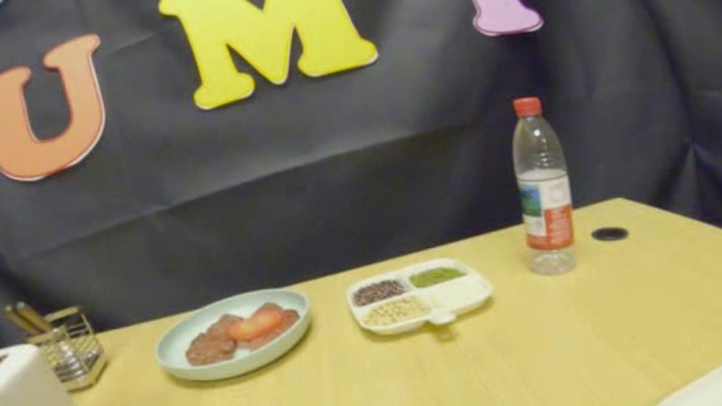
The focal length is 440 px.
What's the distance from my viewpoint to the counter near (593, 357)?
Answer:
327 mm or so.
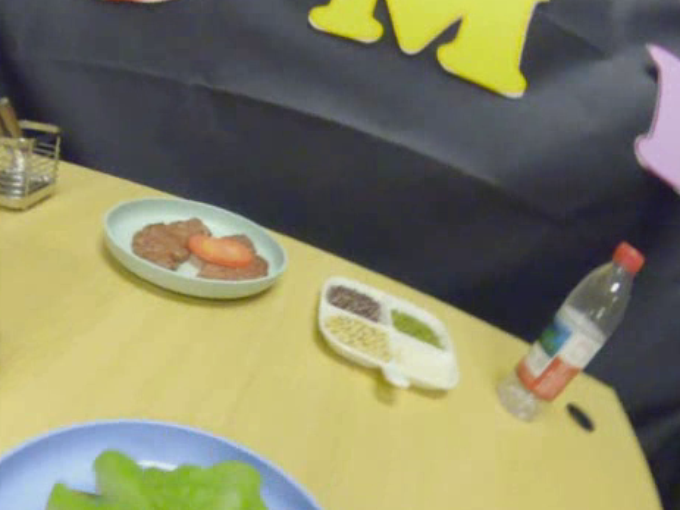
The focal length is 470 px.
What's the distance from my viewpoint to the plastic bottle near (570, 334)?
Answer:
455 mm or so.
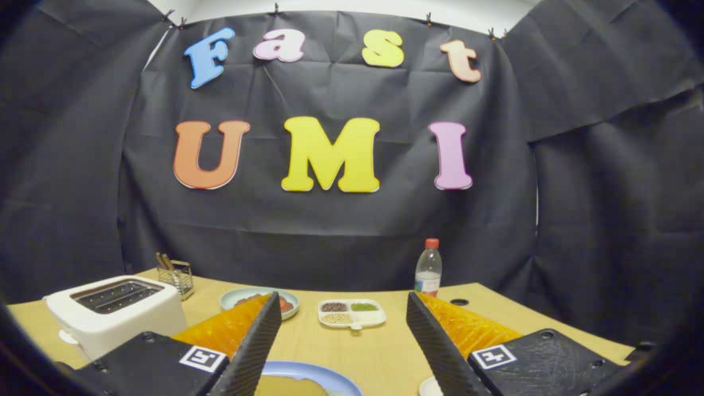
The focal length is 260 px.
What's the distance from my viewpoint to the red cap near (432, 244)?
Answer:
578 mm or so.
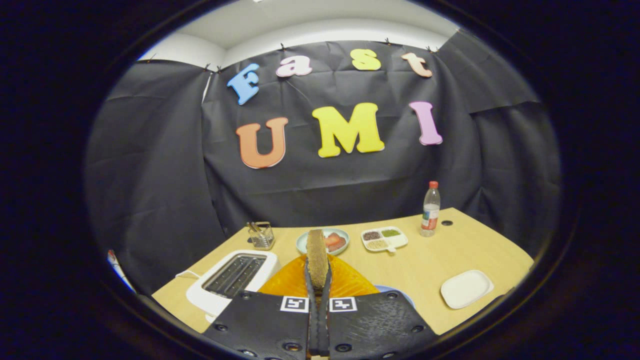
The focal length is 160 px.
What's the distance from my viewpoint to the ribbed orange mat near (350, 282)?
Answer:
84 mm or so.
